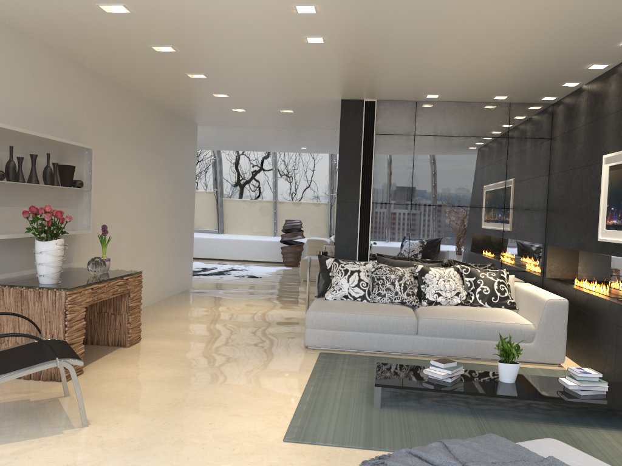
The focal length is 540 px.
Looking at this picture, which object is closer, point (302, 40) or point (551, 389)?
point (551, 389)

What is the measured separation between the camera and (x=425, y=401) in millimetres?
4152

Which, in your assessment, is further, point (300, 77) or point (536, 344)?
point (300, 77)

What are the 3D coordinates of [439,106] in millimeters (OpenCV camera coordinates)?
(1611, -1588, 6756)

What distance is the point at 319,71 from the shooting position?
5.58 meters

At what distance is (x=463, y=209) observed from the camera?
22.2 ft

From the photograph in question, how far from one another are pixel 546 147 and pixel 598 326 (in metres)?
2.50

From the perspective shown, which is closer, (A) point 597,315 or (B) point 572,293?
(A) point 597,315

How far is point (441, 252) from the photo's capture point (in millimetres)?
6811

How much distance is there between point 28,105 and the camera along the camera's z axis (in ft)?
15.9

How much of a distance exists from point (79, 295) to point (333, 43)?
9.87 feet

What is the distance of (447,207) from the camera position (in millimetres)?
6785

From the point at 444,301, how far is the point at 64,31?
181 inches

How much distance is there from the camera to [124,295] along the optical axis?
538 centimetres

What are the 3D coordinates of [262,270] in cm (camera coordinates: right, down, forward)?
(-116, 89, 1289)

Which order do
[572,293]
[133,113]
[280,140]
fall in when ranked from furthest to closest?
[280,140], [133,113], [572,293]

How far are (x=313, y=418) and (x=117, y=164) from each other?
4.33m

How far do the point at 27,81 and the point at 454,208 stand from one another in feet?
16.0

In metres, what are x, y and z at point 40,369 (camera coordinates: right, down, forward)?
(-1.64, 0.83, 3.27)

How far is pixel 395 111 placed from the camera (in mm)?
6812

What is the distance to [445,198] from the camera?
22.3 ft

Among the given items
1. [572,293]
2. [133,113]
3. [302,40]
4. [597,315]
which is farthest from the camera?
[133,113]

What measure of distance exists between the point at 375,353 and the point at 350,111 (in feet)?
10.2
